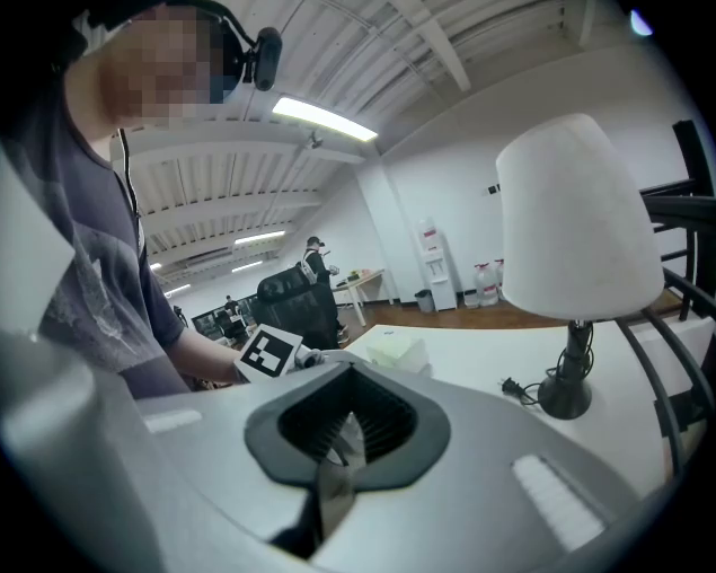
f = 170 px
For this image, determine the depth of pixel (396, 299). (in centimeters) 327.2 centimeters.
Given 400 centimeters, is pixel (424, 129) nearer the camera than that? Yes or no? Yes.
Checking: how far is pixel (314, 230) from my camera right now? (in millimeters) 4164 millimeters.
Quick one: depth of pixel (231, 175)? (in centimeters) 191.7 centimeters.
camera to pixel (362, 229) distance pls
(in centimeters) 320.2 centimeters.
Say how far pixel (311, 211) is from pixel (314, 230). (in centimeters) 49.2 centimeters.
